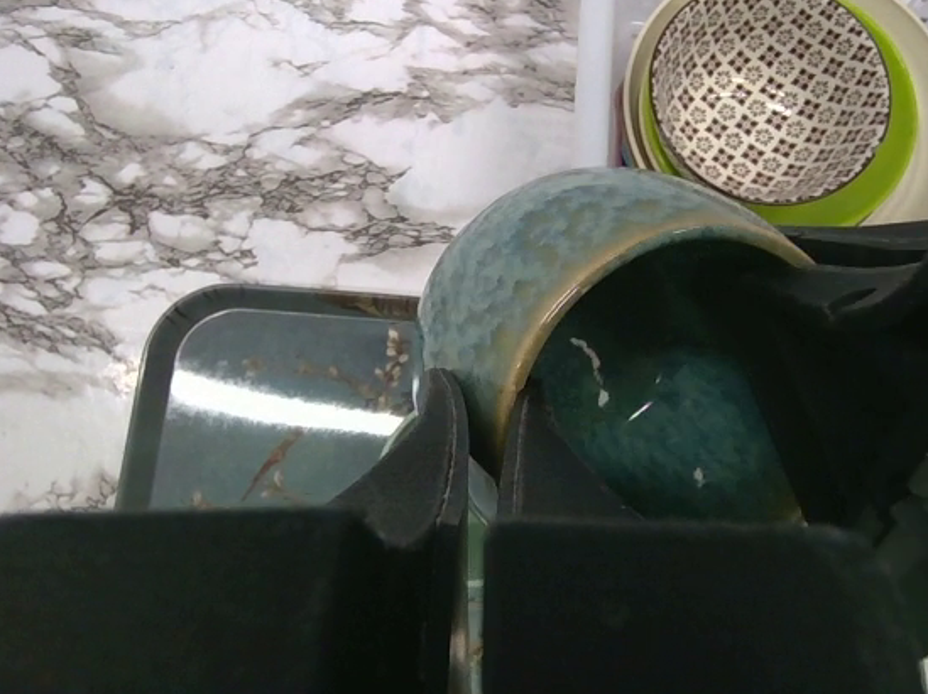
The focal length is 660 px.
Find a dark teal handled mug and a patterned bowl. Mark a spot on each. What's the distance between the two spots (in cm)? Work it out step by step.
Dark teal handled mug: pixel (575, 286), depth: about 12.6 cm
Patterned bowl: pixel (769, 76), depth: about 36.0 cm
Offset across the image: about 17.5 cm
Depth offset = 36.0 - 12.6 = 23.4 cm
Total distance = sqrt(offset across the image^2 + depth offset^2) = sqrt(17.5^2 + 23.4^2) = 29.2 cm
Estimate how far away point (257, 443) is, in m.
0.368
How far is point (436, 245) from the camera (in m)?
0.410
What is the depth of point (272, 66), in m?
0.422
